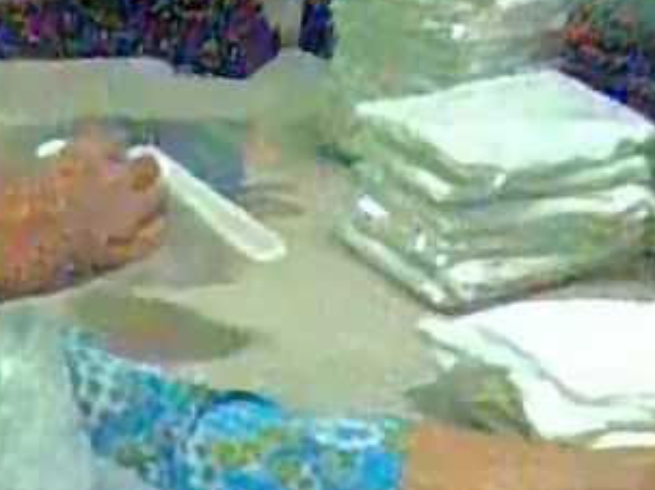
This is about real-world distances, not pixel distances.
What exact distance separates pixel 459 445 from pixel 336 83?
580mm

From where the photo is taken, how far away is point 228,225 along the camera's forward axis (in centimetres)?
90.3

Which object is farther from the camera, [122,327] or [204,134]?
[204,134]

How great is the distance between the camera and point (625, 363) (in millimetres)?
984

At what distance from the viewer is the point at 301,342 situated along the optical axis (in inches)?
39.32

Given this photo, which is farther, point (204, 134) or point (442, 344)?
point (204, 134)

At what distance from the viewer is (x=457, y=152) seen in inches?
41.55

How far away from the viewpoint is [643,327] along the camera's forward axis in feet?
3.17

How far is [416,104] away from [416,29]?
0.327 ft

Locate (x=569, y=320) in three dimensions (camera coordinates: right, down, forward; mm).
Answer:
(162, 50, 970)

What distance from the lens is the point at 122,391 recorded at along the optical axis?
73.3 cm

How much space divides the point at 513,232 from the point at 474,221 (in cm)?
3.0

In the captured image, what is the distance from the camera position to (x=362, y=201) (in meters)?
1.07

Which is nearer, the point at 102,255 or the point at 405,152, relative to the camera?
the point at 102,255

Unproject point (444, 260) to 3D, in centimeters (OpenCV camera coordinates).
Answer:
(8.1, 1.0, 101.2)

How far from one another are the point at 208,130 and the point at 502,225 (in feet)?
1.08

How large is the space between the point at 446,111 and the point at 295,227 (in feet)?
0.50

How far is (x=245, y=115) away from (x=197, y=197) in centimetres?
50.5

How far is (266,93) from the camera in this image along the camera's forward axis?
1.34 m

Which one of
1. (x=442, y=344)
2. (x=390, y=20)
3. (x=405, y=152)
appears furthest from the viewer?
(x=390, y=20)

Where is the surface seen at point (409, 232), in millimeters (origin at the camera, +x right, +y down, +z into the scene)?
(57, -9, 1022)

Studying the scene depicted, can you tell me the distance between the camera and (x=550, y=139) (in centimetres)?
104.9

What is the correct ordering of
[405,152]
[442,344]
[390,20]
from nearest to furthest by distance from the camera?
[442,344], [405,152], [390,20]
